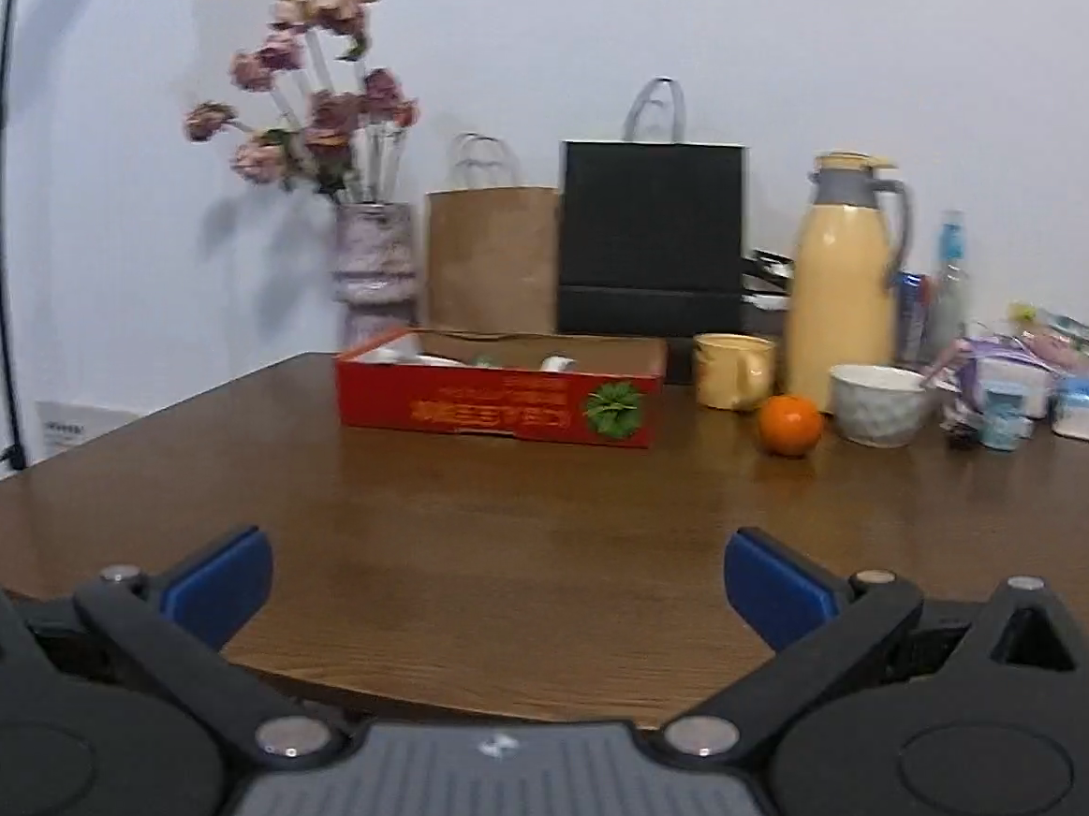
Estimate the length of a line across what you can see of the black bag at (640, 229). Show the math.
Real span ~ 25.9 cm
Edge pixels: (556, 229), (745, 231)
Span in pixels = sqrt((745 - 556)**2 + (231 - 229)**2) = 189 px
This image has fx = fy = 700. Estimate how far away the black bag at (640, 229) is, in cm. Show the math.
Distance from the camera = focal length * real span / span in pixels = 700 * 25.9 / 189 = 95.9 cm
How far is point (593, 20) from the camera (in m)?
0.976
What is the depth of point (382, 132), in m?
1.036
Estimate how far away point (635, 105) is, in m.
0.989
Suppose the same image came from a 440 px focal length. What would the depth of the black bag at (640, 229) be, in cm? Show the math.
Distance from the camera = focal length * real span / span in pixels = 440 * 25.9 / 189 = 60.3 cm
